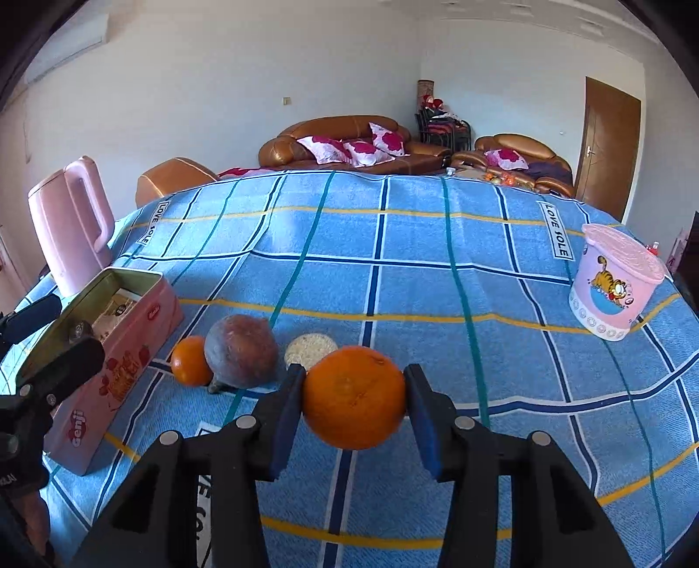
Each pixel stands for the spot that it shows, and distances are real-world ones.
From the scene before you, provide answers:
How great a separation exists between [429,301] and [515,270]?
4.86 inches

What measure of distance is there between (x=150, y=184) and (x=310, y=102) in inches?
83.57

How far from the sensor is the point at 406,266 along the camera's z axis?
0.857ft

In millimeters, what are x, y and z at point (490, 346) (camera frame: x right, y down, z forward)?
(101, 33, 175)

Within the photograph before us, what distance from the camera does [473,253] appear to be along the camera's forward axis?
0.271 m

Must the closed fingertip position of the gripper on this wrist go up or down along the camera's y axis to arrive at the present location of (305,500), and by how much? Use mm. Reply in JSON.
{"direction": "down", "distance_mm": 67}

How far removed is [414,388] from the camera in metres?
0.096

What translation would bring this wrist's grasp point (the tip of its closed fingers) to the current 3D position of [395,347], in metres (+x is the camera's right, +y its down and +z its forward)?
(0.029, -0.004, 0.056)

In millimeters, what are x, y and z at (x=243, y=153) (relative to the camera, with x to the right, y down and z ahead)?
(-1015, -1366, 2069)

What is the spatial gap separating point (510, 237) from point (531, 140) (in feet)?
11.992

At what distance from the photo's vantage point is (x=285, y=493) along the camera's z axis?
0.112m

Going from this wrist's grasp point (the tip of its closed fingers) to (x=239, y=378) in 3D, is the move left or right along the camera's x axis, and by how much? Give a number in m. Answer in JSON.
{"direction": "left", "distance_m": 0.067}

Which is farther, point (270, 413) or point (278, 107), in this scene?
point (278, 107)

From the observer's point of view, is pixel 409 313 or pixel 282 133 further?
pixel 282 133

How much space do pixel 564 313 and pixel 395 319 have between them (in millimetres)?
176

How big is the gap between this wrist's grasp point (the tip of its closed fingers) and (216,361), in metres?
0.083

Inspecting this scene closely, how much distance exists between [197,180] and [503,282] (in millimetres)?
1207

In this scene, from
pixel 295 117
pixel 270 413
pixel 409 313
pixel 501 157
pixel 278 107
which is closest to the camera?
pixel 270 413

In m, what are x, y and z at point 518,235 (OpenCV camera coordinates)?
(0.201, -0.079, 0.273)

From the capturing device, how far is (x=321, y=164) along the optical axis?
193.9cm

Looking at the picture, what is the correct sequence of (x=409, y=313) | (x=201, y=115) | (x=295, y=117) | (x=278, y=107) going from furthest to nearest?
(x=295, y=117)
(x=278, y=107)
(x=201, y=115)
(x=409, y=313)

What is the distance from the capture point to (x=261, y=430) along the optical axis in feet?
0.237

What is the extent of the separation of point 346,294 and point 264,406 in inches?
6.25

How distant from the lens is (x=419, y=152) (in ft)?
9.074

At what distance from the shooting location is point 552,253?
0.254 metres

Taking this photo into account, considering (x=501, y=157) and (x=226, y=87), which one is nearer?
(x=226, y=87)

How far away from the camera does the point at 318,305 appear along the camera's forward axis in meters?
0.225
